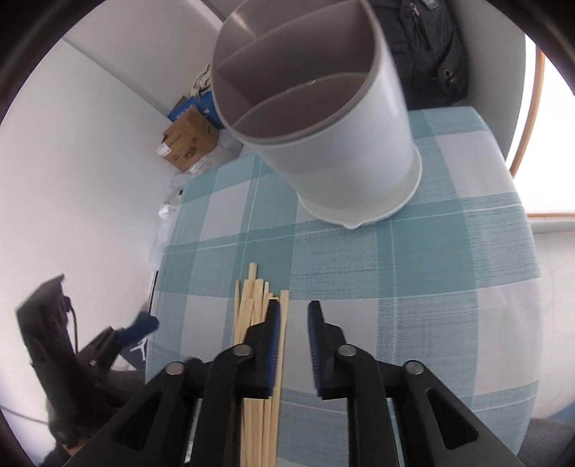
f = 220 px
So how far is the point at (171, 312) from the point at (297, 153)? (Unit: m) 0.247 m
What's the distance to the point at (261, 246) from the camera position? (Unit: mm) 210 mm
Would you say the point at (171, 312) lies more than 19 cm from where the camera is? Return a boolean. True
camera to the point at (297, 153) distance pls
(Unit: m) 0.098 m
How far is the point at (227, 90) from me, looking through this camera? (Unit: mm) 113 mm
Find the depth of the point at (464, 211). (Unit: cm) 12.7 cm
